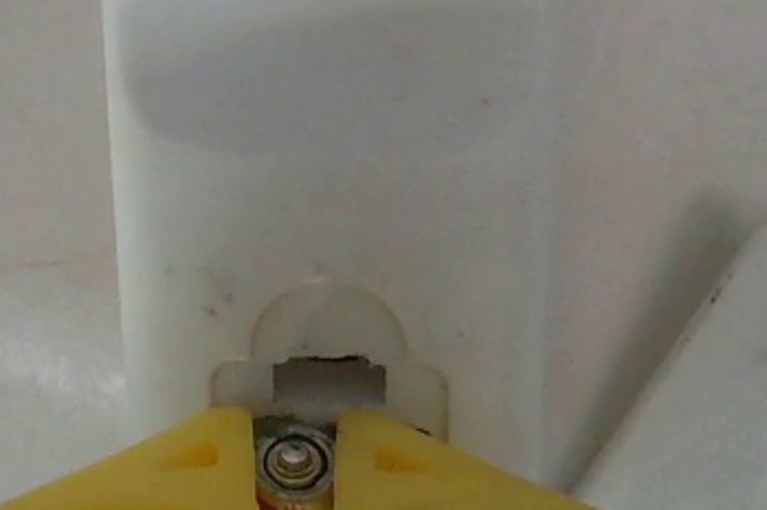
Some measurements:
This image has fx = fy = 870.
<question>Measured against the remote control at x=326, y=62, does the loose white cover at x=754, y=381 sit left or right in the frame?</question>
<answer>right</answer>
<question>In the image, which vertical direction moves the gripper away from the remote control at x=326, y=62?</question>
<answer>down</answer>
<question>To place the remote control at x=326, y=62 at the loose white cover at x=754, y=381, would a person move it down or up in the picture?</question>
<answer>down</answer>
